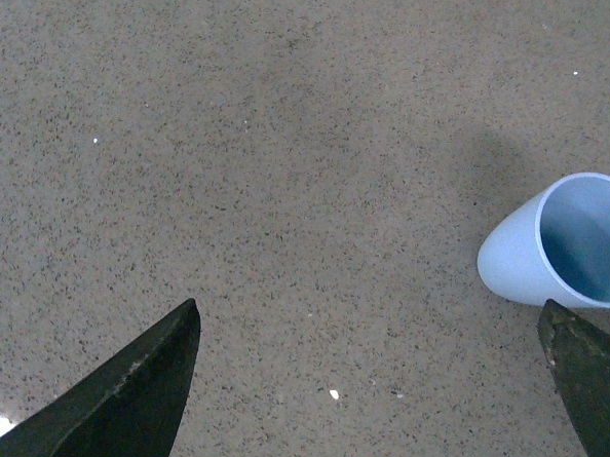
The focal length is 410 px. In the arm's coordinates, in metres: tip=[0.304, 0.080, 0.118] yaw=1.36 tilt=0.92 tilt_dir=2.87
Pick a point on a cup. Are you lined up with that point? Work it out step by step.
Cup: pixel (578, 246)
Going straight down, the gripper lands at: (314, 367)
Gap right in the image ≈ 0.182 m
Gap up in the image ≈ 0.080 m
Image right, in the arm's axes = (cos(yaw), sin(yaw)) = (cos(1.36), sin(1.36)) = (0.209, 0.978)
Image up, in the arm's axes = (-sin(yaw), cos(yaw)) = (-0.978, 0.209)
Move = gap right × image right + gap up × image up = 0.182 × (0.209, 0.978) + 0.080 × (-0.978, 0.209) = (-0.040, 0.195) m
Goal = tip + move = (0.304, 0.080) + (-0.040, 0.195) = (0.264, 0.275) m
Distance to move = √((-0.040)² + 0.195²) = 0.199 m
Lined up (within 0.02 m)? 0.199 ≥ 0.02, so no
